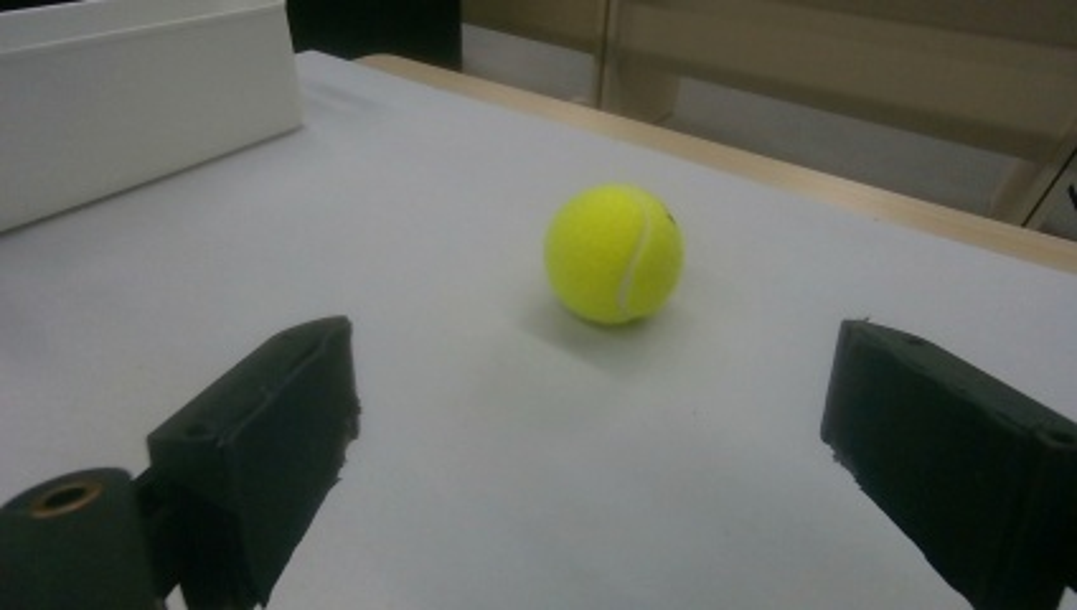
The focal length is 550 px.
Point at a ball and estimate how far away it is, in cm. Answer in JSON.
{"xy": [615, 255], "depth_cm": 24.0}
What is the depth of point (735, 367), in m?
0.263
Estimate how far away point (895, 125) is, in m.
1.389
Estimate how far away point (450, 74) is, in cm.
64.3
